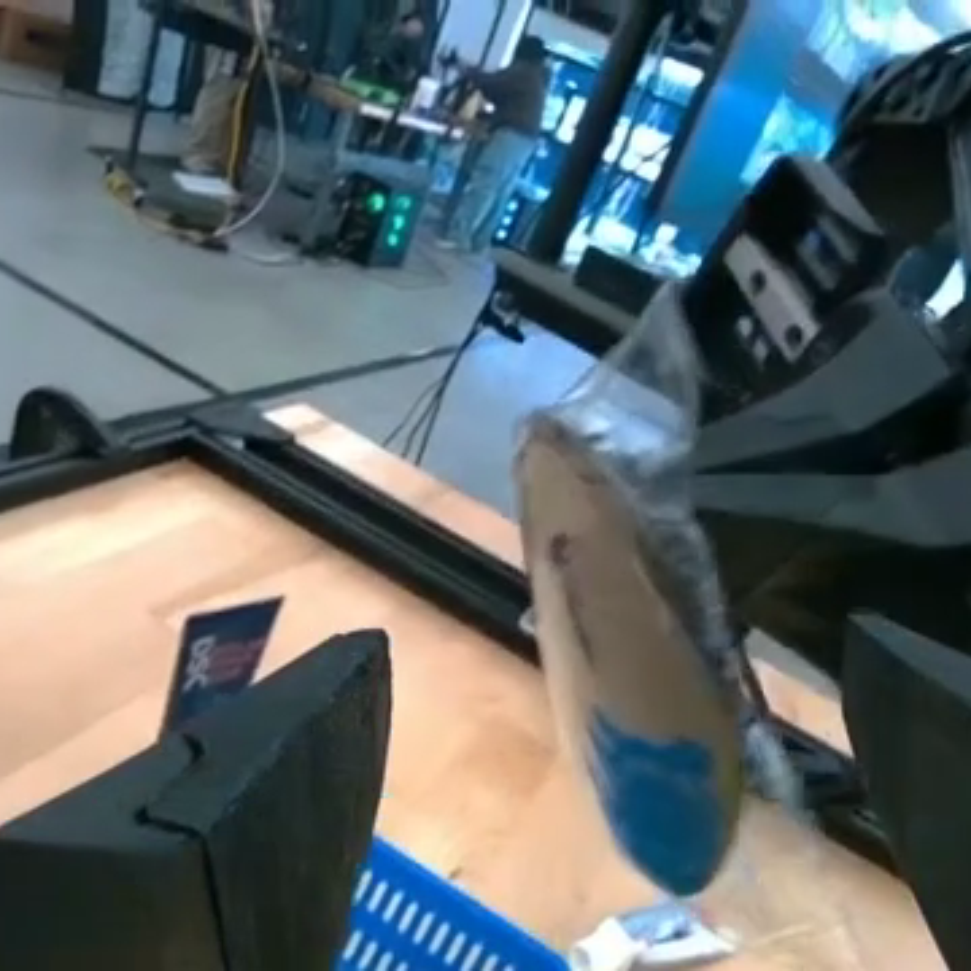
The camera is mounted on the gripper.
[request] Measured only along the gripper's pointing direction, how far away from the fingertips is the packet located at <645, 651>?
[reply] Approx. 0.016 metres.
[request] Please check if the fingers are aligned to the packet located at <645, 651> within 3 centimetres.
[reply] Yes.
